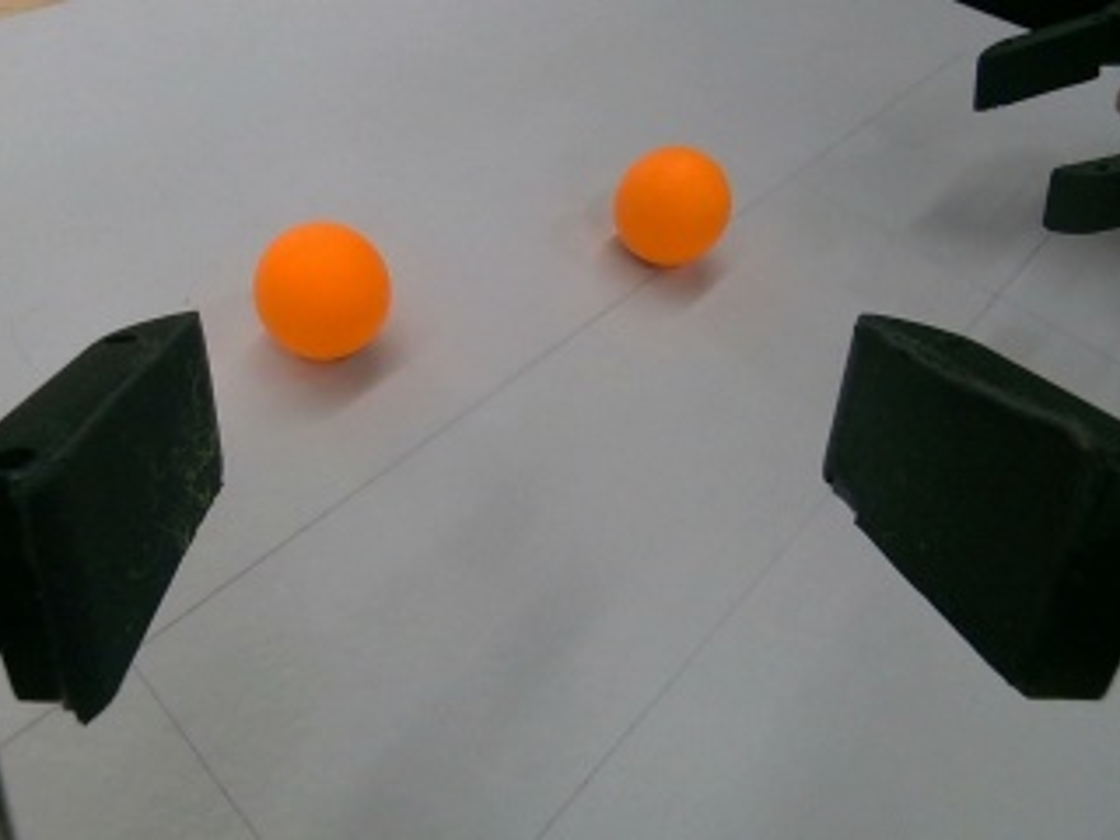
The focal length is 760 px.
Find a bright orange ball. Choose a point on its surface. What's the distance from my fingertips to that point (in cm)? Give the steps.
Where the fingertips would meet: pixel (509, 387), depth: about 10.8 cm
Bright orange ball: pixel (323, 288), depth: about 20.9 cm
Forward = object depth - fingertip depth = 20.9 - 10.8 = 10.1 cm
Right of the fingertips: about -4.7 cm
Down from the fingertips: about -3.2 cm
Total distance = sqrt(forward^2 + right^2 + down^2) = sqrt(10.1^2 + (-4.7)^2 + (-3.2)^2) = 11.6 cm
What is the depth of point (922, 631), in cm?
20.0
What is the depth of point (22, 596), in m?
0.068
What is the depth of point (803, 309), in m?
0.272
